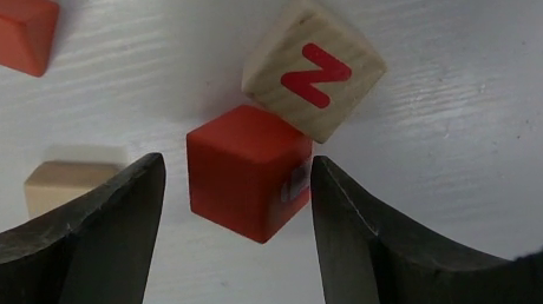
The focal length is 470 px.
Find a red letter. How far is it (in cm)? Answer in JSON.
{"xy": [333, 70], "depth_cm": 12.9}
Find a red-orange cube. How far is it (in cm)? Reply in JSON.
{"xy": [249, 160], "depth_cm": 13.2}
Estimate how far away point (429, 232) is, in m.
0.09
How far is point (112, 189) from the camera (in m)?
0.11
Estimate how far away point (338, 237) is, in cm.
10.1
